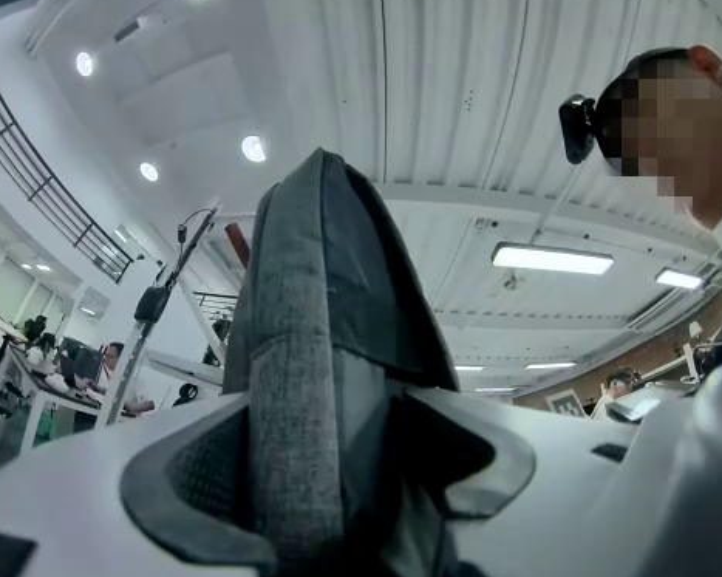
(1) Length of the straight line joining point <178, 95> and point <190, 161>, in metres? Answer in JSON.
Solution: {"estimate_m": 0.713}
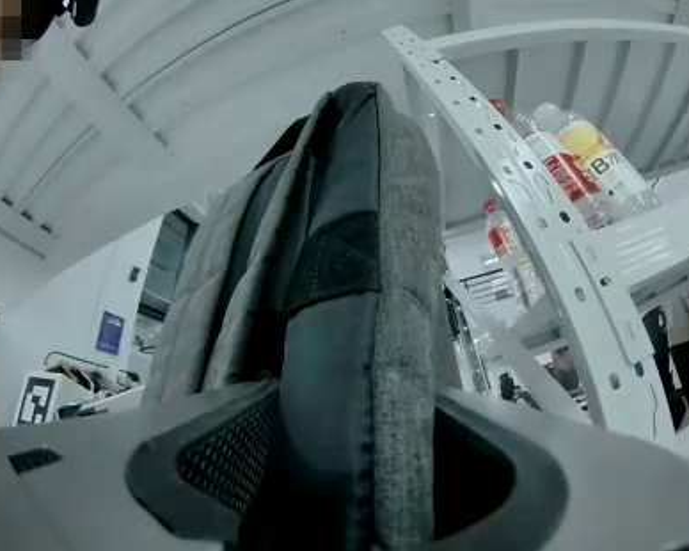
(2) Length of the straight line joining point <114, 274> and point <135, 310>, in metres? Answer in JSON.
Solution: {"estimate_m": 0.497}
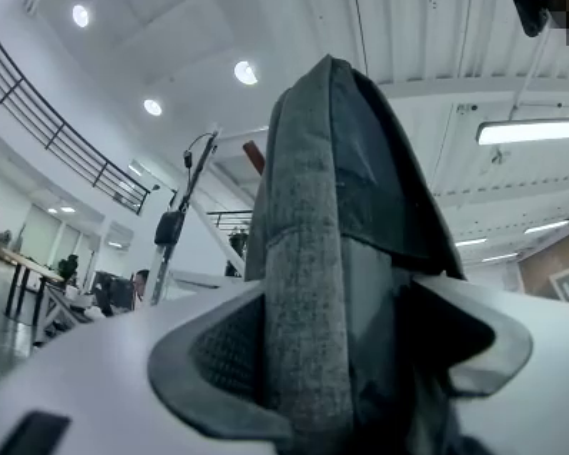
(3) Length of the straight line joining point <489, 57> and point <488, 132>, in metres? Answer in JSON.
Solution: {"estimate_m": 0.563}
